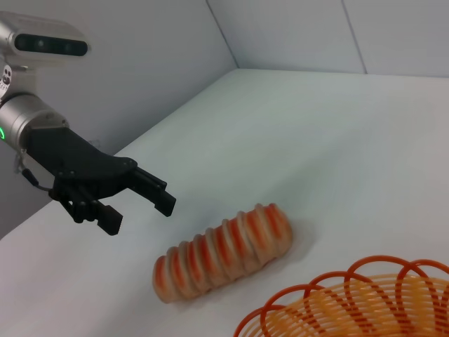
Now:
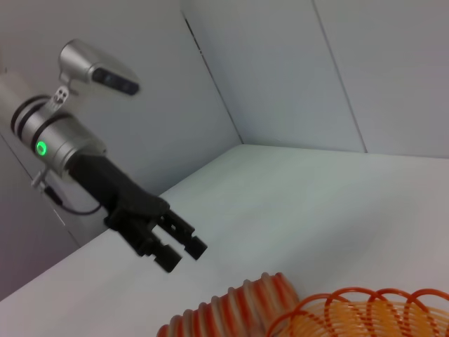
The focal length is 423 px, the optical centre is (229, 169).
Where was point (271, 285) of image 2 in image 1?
[264, 216]
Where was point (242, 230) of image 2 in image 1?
[237, 160]
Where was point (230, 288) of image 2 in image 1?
[224, 220]
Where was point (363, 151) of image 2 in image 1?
[363, 72]
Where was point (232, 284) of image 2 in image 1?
[227, 216]
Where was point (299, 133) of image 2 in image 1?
[297, 55]
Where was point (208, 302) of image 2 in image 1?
[203, 233]
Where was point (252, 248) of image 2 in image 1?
[248, 178]
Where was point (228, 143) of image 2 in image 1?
[223, 68]
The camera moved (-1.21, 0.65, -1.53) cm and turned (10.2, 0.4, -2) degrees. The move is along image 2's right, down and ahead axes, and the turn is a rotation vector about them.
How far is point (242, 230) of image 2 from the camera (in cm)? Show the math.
Match in image 1: (237, 160)
Lens distortion: small
With the camera's turn undone = (237, 160) rotated by (-10.2, -0.4, 2) degrees = (233, 236)
Disparity in x = 233 - 242 = -9 px, too small to triangulate
Estimated depth ≈ 61.3 cm
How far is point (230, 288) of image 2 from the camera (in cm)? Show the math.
Match in image 1: (224, 220)
Lens distortion: small
With the camera's turn undone = (224, 220) rotated by (-10.2, -0.4, 2) degrees = (218, 299)
Disparity in x = 218 - 230 = -12 px
Pixels from centre = 218 - 229 = -11 px
Depth = (focal length × move right - pixels from centre × move ahead) / disparity = (423 × (-1.21) - (-11) × (-1.53)) / (-12) = (-511.83 - 16.83) / (-12) = -528.66 / (-12) = 44.1 cm
